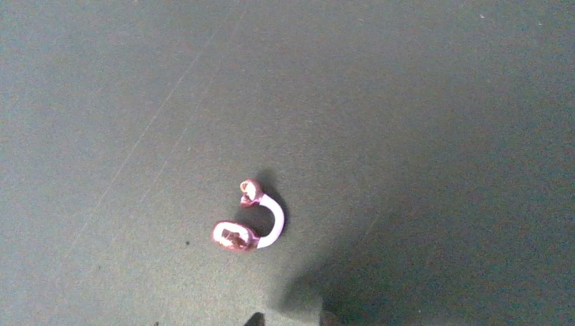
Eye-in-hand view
What's the distance to the surface at (245, 56) from the camera position? I need it in inches. Round it. Reply in plain English. Seen from the camera, the surface at (245, 56) lies at a depth of 5in.
how far apart the surface at (100, 105) and the surface at (245, 56)
I need it in inches. Round it. Reply in plain English. Between the surface at (100, 105) and the surface at (245, 56), the distance is 3in.
Quick check: how far is the surface at (161, 225) from the surface at (38, 234)? I need it in inches. Round it. Reply in plain English. From the surface at (161, 225) to the surface at (38, 234) it is 3in.
Camera-to-surface at (523, 136) range? I need it in inches. Round it. Reply in plain English. The range from the camera to the surface at (523, 136) is 4in.
Next: the surface at (38, 234) or the surface at (348, 49), which is closer to the camera? Reply in plain English. From the camera's viewpoint, the closer of the surface at (38, 234) and the surface at (348, 49) is the surface at (348, 49).
Can you estimate how far the surface at (348, 49) is from the surface at (523, 136)? I need it in inches. Round it. Reply in plain English. Measured in 3D, the distance from the surface at (523, 136) to the surface at (348, 49) is 3in.
